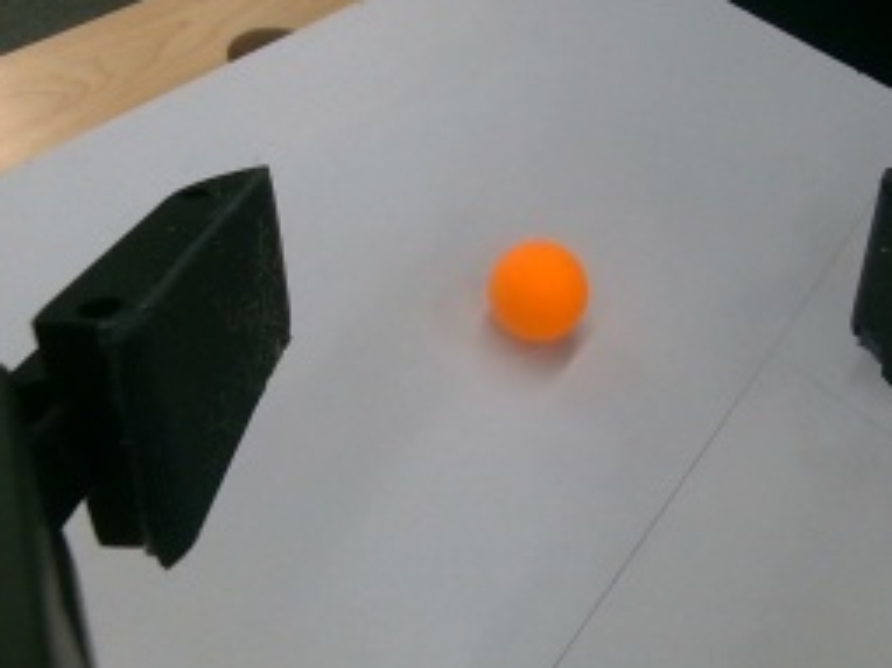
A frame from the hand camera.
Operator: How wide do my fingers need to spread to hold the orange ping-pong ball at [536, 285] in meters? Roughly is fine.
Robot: Probably around 0.04 m.
